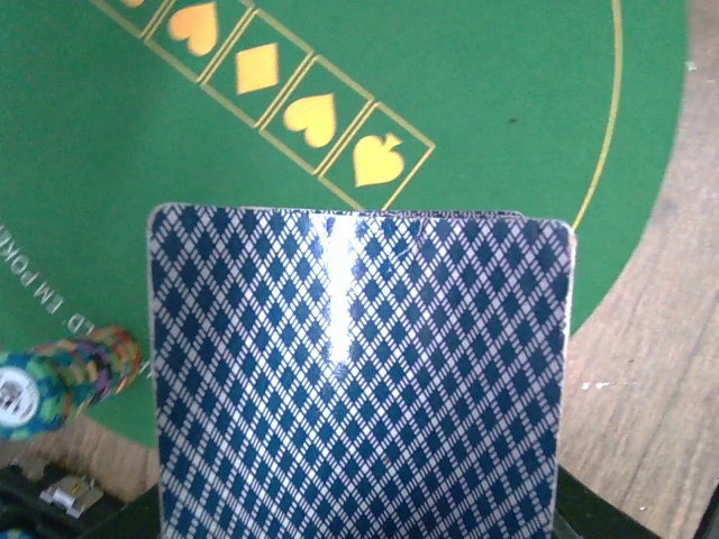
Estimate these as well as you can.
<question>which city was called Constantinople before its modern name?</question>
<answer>Istanbul</answer>
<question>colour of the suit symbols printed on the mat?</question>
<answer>yellow-gold</answer>
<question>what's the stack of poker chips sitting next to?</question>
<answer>The chip stack is to the left of the patterned playing cards.</answer>
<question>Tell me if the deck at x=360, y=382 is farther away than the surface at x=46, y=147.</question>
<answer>no</answer>
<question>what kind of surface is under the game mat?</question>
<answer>The mat is lying on a wood-grain surface.</answer>
